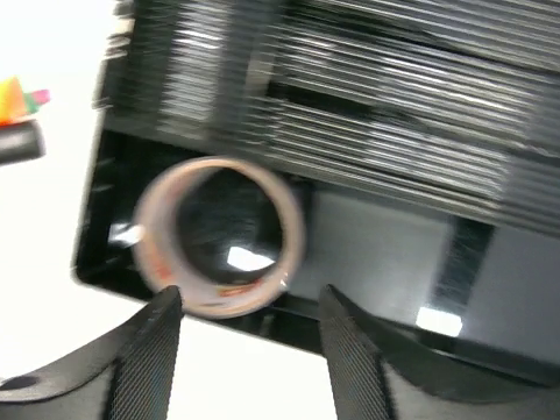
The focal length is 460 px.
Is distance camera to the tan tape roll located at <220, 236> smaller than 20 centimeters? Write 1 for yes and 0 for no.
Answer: 0
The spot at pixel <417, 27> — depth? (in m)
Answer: Depth: 0.255 meters.
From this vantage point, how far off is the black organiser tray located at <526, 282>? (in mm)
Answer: Roughly 268 millimeters.
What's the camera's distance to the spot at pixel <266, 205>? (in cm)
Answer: Roughly 27.3 centimeters from the viewpoint.
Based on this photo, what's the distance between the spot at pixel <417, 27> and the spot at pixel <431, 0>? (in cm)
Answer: Straight line: 1.5 centimeters.
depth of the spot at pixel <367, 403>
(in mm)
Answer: Somewhere near 85 millimeters.
